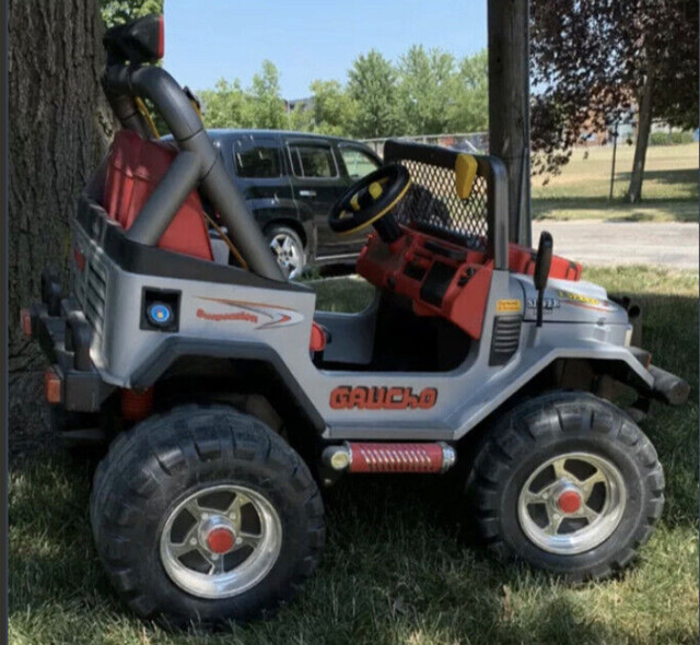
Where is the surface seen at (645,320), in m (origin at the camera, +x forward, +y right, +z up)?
(6.71, 2.12, 0.01)

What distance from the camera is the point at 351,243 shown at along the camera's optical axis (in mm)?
11273

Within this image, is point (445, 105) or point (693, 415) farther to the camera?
point (445, 105)

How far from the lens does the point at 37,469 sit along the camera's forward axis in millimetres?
3848

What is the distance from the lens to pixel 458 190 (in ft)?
10.1

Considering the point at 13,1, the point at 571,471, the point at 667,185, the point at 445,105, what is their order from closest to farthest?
1. the point at 571,471
2. the point at 13,1
3. the point at 667,185
4. the point at 445,105

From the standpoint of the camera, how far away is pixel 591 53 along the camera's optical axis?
8609 millimetres

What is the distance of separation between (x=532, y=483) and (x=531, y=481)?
1.5 inches

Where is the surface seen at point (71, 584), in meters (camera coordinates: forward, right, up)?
(3.00, -0.89, -0.84)

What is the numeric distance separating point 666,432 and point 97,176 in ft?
9.24

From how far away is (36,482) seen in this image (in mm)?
3748

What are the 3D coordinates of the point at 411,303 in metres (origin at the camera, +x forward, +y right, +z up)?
(3.49, 0.23, 0.07)

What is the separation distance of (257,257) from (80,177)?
1.69m

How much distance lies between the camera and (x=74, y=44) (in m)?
4.02

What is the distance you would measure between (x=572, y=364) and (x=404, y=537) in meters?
0.87

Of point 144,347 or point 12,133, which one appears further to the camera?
point 12,133

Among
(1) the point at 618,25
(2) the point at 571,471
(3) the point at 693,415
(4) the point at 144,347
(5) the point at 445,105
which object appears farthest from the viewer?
(5) the point at 445,105

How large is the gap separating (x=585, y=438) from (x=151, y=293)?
1.47 metres

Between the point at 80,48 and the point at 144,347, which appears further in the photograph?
the point at 80,48

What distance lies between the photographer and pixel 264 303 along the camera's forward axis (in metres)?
2.80

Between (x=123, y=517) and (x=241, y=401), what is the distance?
0.57 m

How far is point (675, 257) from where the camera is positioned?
11.5 m

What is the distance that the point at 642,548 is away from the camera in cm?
327
